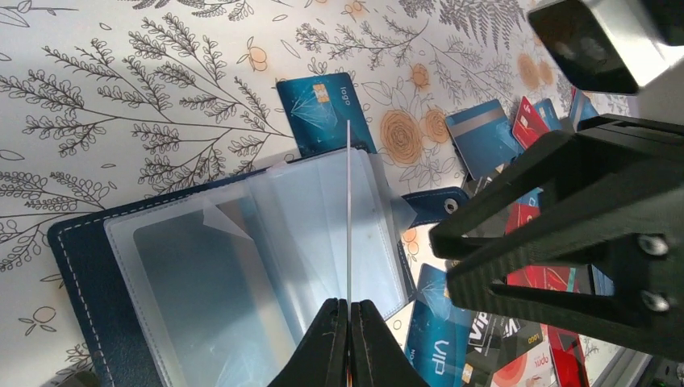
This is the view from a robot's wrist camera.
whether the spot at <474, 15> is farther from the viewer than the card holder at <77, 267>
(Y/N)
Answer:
Y.
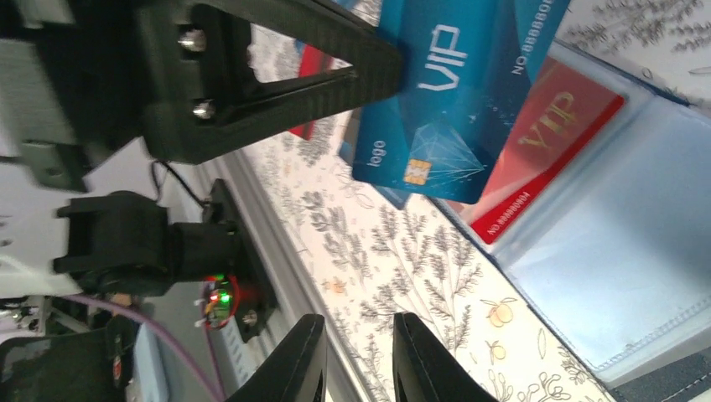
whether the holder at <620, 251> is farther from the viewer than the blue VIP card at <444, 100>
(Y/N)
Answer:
Y.
